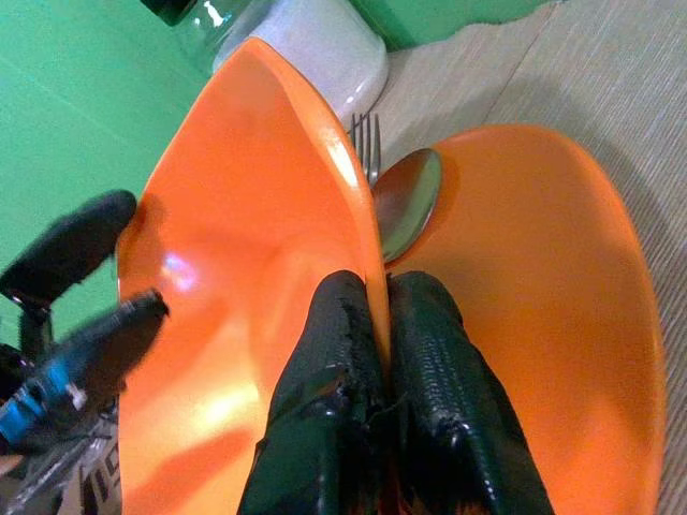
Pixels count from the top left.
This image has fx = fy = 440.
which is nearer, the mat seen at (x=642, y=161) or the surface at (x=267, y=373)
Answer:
mat seen at (x=642, y=161)
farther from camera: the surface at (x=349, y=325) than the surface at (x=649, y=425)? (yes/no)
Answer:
No
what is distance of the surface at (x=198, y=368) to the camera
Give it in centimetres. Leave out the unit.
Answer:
21.7
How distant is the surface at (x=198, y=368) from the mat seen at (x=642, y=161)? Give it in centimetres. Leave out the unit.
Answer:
21.2
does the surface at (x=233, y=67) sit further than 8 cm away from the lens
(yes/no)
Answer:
Yes
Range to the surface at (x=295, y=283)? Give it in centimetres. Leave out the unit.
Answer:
18.7
